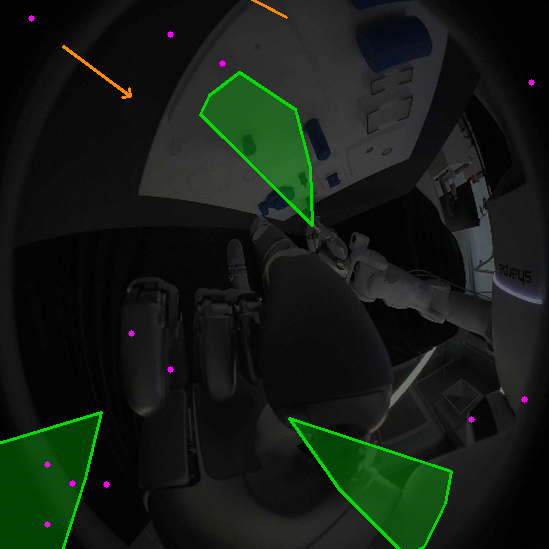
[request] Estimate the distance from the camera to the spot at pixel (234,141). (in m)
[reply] 0.133 metres
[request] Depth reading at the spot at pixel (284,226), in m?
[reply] 0.565 metres
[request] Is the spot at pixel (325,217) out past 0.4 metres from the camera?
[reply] yes
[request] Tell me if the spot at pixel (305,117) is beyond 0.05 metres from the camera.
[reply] yes
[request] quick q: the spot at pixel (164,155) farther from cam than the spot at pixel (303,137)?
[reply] no
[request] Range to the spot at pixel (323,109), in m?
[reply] 0.120 metres
